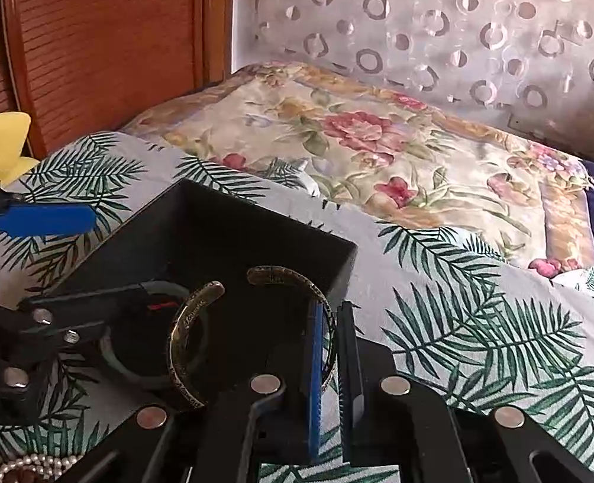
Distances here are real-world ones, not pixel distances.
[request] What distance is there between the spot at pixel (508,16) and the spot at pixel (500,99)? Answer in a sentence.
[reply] The actual distance between the spot at pixel (508,16) and the spot at pixel (500,99) is close to 18.6 inches.
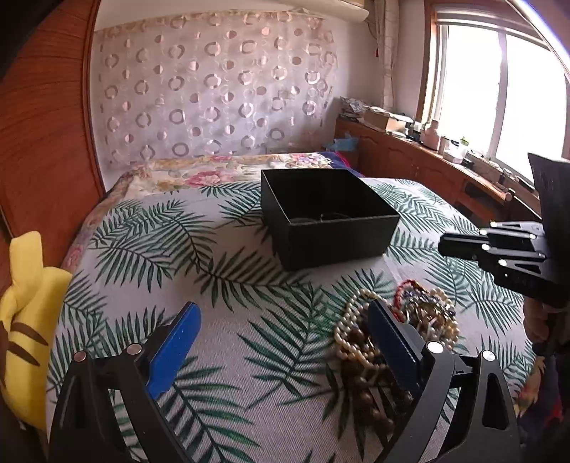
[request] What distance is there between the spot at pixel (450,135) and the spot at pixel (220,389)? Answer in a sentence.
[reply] The actual distance between the spot at pixel (450,135) and the spot at pixel (220,389) is close to 79.6 inches.
